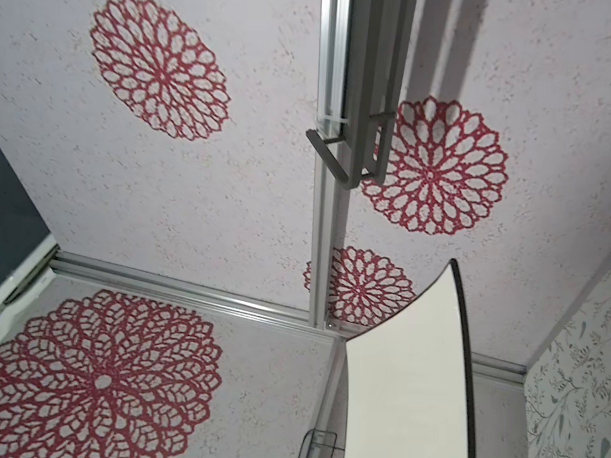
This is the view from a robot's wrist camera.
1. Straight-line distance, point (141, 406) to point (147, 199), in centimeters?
32 centimeters.
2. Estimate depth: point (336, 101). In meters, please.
0.52 meters.
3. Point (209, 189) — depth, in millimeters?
720 millimeters.
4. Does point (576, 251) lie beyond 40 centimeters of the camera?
Yes.
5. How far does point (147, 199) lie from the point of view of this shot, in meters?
0.78 meters.
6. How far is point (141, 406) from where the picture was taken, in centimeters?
77 centimeters.
